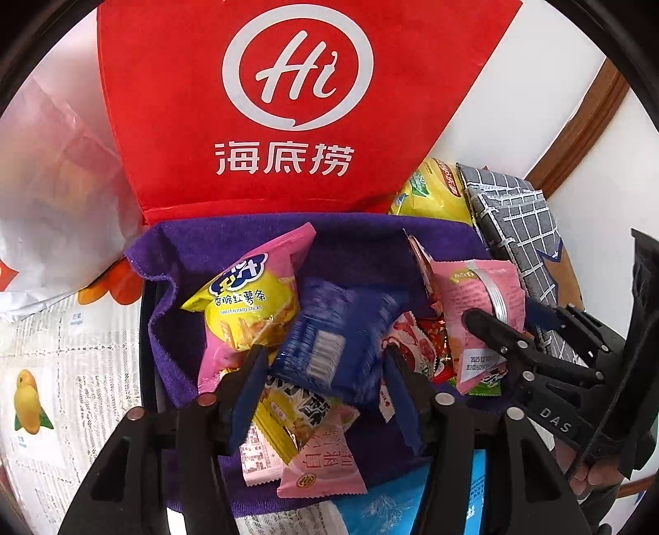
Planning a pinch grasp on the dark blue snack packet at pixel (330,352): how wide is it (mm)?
Around 42 millimetres, I'd say.
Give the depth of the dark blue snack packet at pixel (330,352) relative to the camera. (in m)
Roughly 0.107 metres.
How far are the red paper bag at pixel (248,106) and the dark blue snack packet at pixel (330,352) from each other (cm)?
~13.9 centimetres
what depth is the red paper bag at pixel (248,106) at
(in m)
It's 0.113 metres away.
